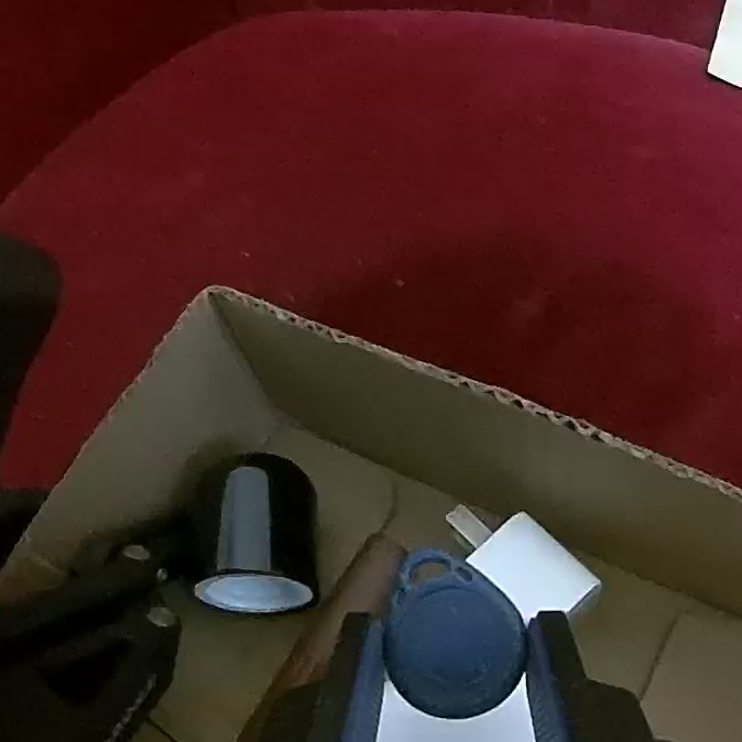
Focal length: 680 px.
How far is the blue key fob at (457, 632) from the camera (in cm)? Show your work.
Physical span: about 2.8 cm
Edge pixels: (428, 714), (479, 572)
Span in the image = sqrt((479 - 428)^2 + (714 - 572)^2) = 151 px
Distance = focal length * physical span / span in the image = 680 * 2.8 / 151 = 12.6 cm
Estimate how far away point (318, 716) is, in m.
0.086
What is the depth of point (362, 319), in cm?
25.0
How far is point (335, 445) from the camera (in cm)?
22.2
